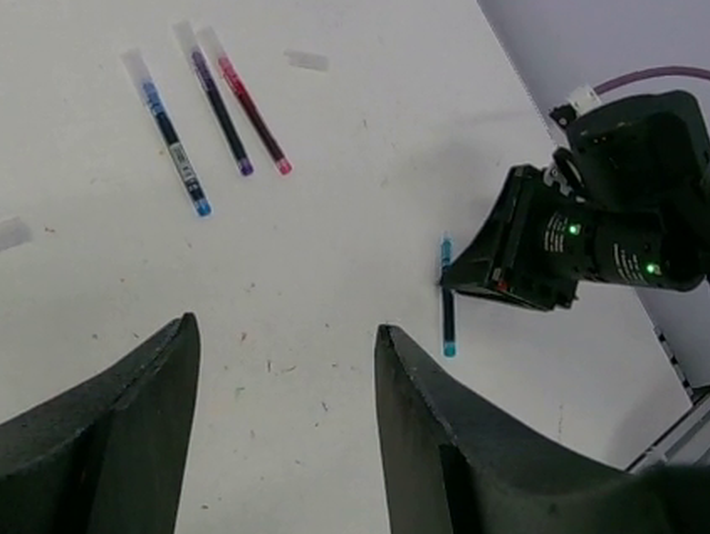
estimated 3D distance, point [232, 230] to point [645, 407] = 488 millimeters
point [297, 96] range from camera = 587 millimeters
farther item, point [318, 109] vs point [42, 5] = point [318, 109]
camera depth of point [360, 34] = 671 millimeters
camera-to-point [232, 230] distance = 493 millimeters
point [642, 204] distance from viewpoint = 408 millimeters
